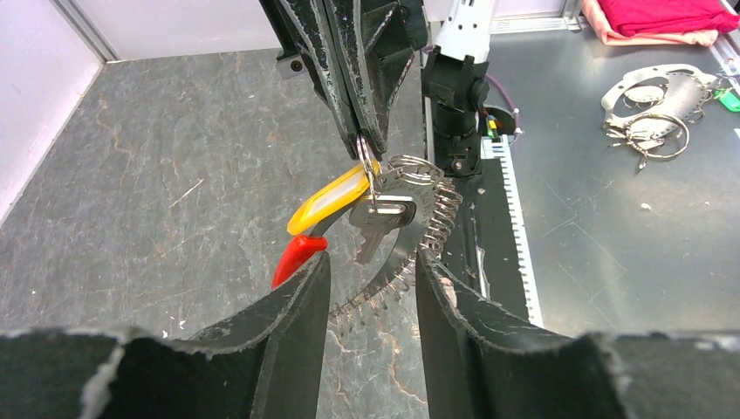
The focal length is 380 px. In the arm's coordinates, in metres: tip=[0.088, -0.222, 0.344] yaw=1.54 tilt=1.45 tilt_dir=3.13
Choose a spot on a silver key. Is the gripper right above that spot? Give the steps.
Silver key: pixel (379, 220)
Going straight down, the gripper lands at: (411, 382)
Gap right in the image ≈ 0.005 m (as if seen from straight overhead; perspective puts the point's pixel left of the landing spot)
Gap up in the image ≈ 0.010 m
Image right, in the arm's axes = (cos(yaw), sin(yaw)) = (cos(1.54), sin(1.54)) = (0.031, 1.000)
Image up, in the arm's axes = (-sin(yaw), cos(yaw)) = (-1.000, 0.031)
Move = gap right × image right + gap up × image up = 0.005 × (0.031, 1.000) + 0.010 × (-1.000, 0.031) = (-0.010, 0.005) m
New position = tip + move = (0.088, -0.222) + (-0.010, 0.005) = (0.078, -0.217) m
Distance to move = √((-0.010)² + 0.005²) = 0.011 m
Lined up (within 0.02 m)? 0.011 < 0.02, so yes
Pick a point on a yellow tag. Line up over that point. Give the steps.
Yellow tag: pixel (346, 189)
Going straight down, the gripper lands at: (411, 382)
Gap right in the image ≈ -0.005 m
Gap up in the image ≈ 0.015 m
Image right, in the arm's axes = (cos(yaw), sin(yaw)) = (cos(1.54), sin(1.54)) = (0.031, 1.000)
Image up, in the arm's axes = (-sin(yaw), cos(yaw)) = (-1.000, 0.031)
Move = gap right × image right + gap up × image up = -0.005 × (0.031, 1.000) + 0.015 × (-1.000, 0.031) = (-0.015, -0.005) m
New position = tip + move = (0.088, -0.222) + (-0.015, -0.005) = (0.073, -0.227) m
Distance to move = √((-0.015)² + (-0.005)²) = 0.016 m
Lined up to begin with (within 0.02 m)? 0.016 < 0.02, so yes
